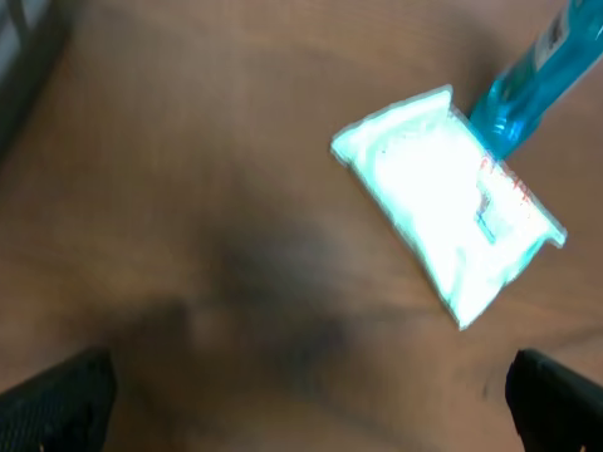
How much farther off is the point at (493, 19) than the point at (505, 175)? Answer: 0.141m.
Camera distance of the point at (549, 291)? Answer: 0.243m.
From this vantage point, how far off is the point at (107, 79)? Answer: 0.246m.
